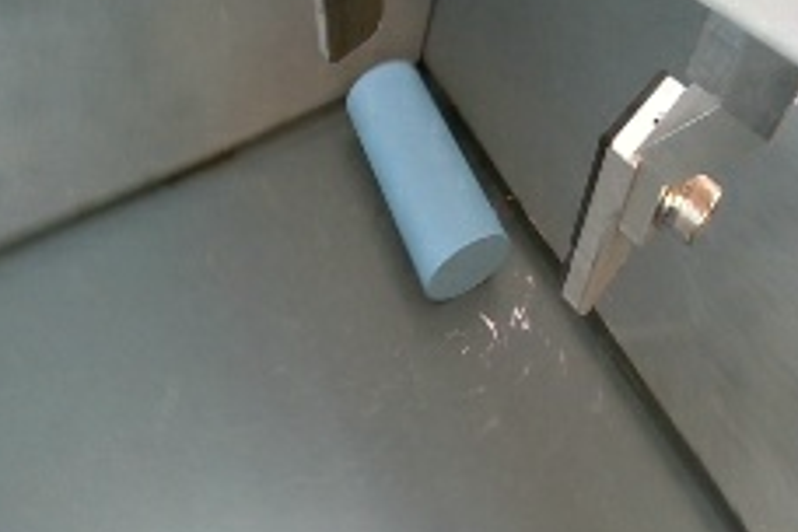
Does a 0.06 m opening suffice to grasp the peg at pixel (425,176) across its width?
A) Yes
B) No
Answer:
A
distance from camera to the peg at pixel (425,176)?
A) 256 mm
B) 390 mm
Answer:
A
